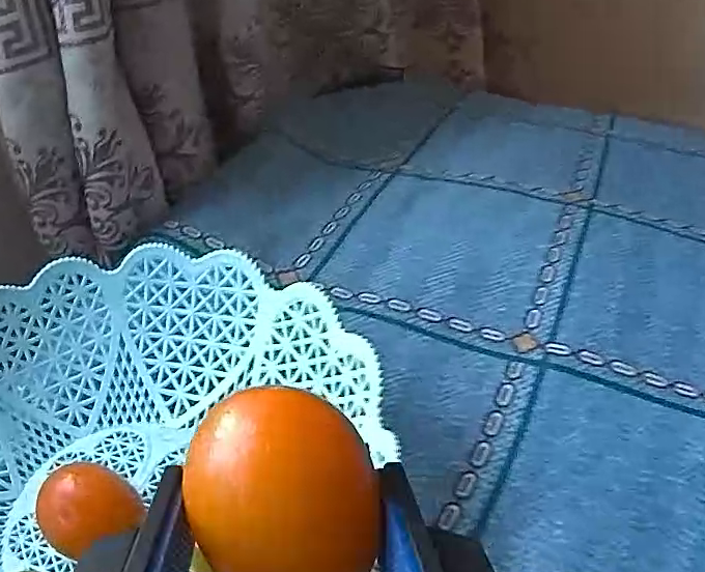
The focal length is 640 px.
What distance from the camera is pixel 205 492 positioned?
101mm

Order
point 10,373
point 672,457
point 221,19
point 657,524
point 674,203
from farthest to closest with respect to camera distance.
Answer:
point 221,19 > point 674,203 > point 10,373 > point 672,457 > point 657,524

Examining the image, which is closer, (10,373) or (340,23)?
(10,373)

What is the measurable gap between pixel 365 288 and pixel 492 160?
156 millimetres

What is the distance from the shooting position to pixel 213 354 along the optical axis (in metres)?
0.267

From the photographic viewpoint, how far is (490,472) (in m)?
0.236

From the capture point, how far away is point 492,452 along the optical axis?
24.3 cm

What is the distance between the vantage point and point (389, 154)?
1.415ft

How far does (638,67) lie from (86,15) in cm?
98.5

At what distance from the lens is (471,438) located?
249 mm

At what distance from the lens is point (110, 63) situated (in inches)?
11.61

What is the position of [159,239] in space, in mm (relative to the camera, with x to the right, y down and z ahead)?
(-109, -27, 349)

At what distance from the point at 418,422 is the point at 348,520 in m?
0.162

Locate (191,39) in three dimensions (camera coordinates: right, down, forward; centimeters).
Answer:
(-10.1, -16.1, 38.4)

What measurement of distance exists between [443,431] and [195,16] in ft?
1.075

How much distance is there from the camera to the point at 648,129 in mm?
460

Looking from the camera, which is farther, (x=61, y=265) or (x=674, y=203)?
(x=674, y=203)

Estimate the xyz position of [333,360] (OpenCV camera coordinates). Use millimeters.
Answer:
(-7, 27, 231)

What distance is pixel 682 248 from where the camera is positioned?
1.079 feet

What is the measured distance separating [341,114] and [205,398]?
29.2 cm

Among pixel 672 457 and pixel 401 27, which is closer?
pixel 672 457

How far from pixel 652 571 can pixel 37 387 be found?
0.872 ft

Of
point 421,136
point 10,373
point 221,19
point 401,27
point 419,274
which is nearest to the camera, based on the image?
point 10,373
